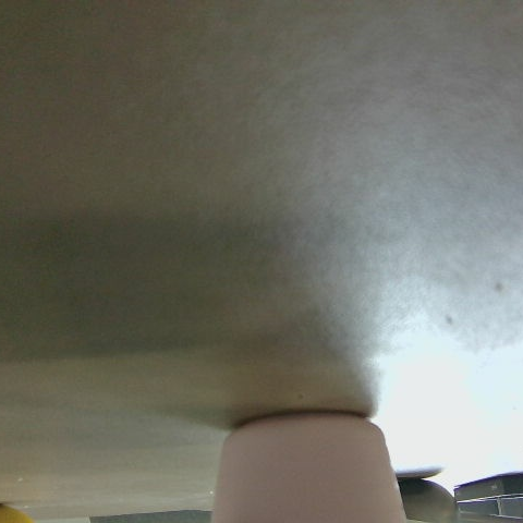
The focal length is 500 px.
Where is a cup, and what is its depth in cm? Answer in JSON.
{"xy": [303, 470], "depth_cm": 14.6}
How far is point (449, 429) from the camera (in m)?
0.22
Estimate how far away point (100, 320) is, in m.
0.08
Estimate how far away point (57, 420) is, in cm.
14.5
